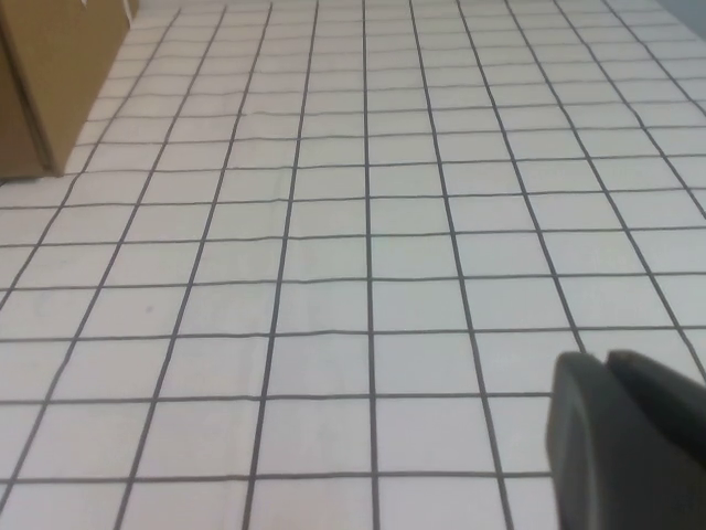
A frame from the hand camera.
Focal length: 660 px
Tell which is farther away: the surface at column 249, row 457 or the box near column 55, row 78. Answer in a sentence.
It's the box near column 55, row 78.
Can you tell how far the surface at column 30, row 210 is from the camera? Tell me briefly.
Somewhere near 41.3 cm.
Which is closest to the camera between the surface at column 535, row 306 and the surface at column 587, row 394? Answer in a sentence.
The closer one is the surface at column 587, row 394.
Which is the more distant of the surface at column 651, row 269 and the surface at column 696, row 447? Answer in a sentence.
It would be the surface at column 651, row 269.
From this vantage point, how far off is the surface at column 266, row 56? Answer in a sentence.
Its depth is about 58.3 cm.
